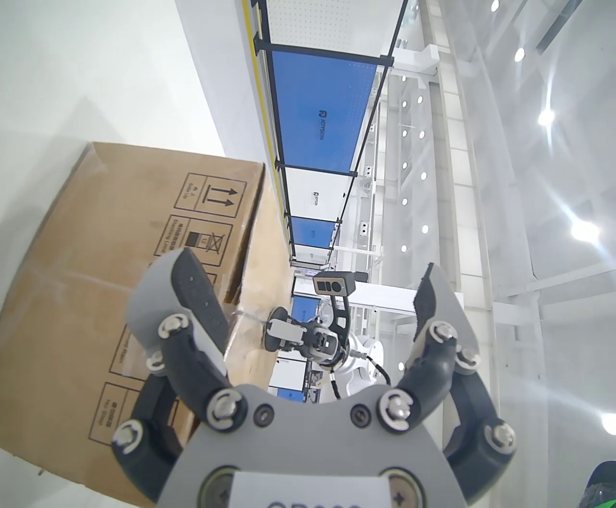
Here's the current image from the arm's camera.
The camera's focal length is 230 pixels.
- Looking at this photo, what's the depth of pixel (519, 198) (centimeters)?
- Around 413.3 cm.
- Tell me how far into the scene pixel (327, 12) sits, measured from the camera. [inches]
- The depth is 62.9 in.
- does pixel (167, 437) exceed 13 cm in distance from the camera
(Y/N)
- N.
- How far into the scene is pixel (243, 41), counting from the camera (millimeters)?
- Maybe 1676 mm.
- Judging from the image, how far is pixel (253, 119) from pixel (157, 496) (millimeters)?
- approx 2556 mm
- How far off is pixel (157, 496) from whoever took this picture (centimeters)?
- That's 5.3 cm.
